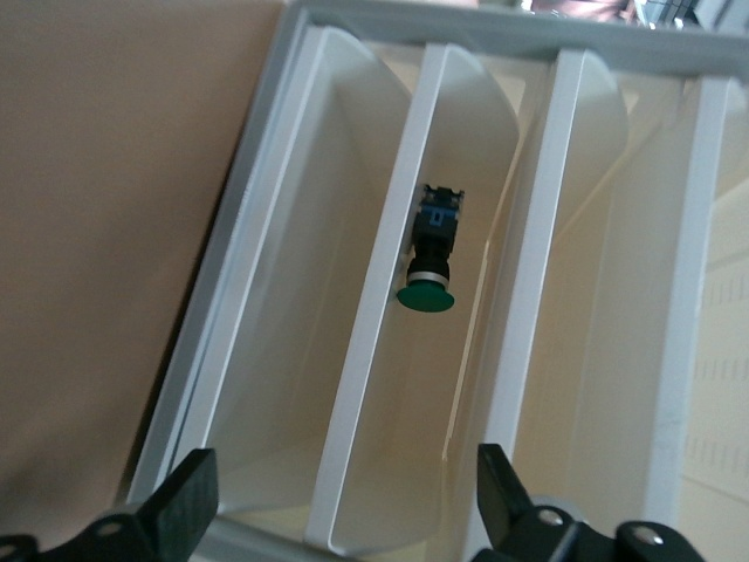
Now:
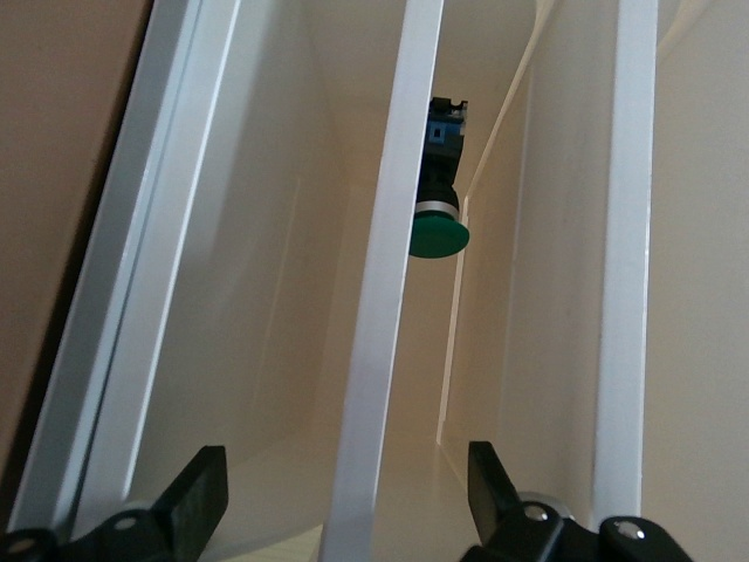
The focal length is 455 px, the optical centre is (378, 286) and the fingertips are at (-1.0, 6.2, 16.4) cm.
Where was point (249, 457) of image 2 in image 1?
[282, 449]
